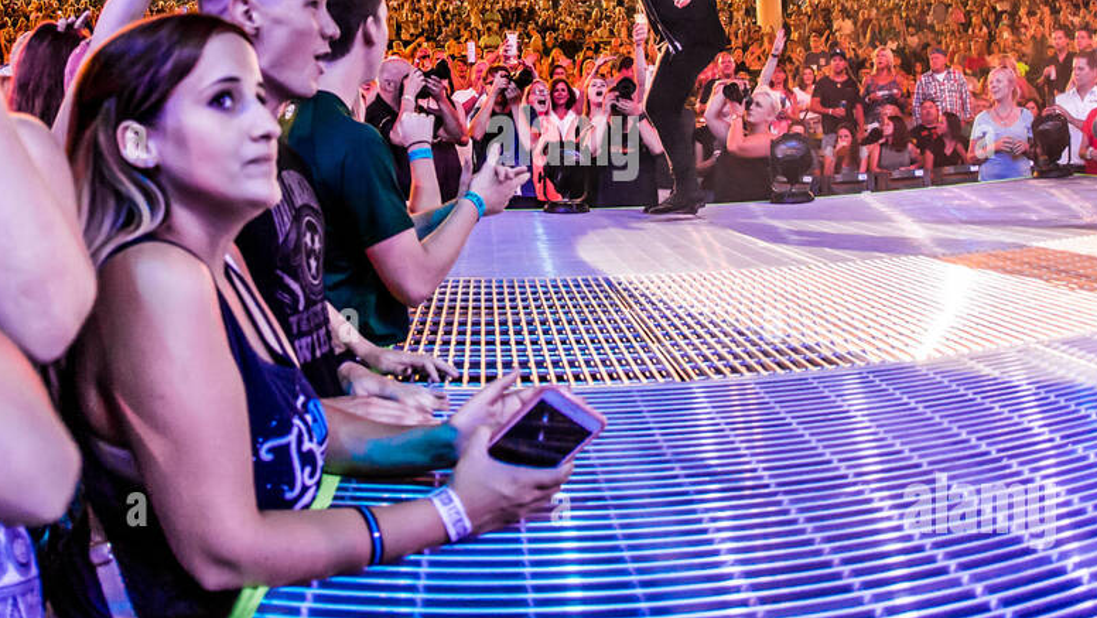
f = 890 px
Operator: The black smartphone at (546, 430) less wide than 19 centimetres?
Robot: yes
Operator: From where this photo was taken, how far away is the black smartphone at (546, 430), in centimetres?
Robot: 98.2
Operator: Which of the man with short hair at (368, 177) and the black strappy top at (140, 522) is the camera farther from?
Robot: man with short hair
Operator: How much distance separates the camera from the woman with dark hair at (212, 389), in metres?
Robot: 0.801
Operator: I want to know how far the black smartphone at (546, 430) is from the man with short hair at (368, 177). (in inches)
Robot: 23.2
